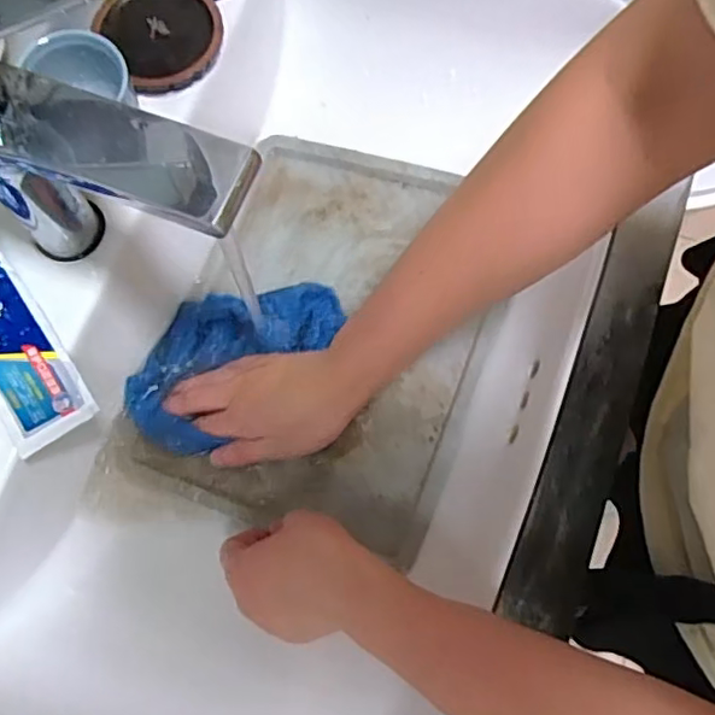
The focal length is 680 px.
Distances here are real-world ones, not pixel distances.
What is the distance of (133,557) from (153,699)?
4.07 inches

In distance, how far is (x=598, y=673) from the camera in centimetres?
29.6

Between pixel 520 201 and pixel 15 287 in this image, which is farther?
pixel 15 287

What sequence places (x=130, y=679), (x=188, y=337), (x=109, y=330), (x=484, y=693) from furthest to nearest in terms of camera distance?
(x=188, y=337) > (x=109, y=330) > (x=130, y=679) > (x=484, y=693)

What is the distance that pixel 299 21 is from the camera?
55.3cm

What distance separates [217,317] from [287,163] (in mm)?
157

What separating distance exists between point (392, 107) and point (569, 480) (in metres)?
0.334

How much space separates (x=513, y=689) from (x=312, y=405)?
20.5 cm

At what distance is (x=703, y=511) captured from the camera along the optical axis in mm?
316

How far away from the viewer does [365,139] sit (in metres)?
0.587

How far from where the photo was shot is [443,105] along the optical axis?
569 millimetres

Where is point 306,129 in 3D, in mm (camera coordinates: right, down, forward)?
(-43, -192, 584)

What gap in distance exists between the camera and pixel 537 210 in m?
0.334

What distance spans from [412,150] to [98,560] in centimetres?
41.0

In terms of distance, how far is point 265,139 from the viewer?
1.910ft

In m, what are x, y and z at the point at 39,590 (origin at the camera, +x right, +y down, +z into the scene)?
(-0.212, 0.155, 0.435)

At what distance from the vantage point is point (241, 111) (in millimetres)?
577

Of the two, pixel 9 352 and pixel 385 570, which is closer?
pixel 385 570

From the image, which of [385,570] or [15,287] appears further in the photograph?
[15,287]

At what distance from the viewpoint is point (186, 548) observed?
0.486 meters

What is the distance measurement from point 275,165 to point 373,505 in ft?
0.985

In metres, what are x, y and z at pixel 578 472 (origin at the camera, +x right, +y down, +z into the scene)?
(0.150, 0.078, 0.463)

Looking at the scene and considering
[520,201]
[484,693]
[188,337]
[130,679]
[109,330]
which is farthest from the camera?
[188,337]
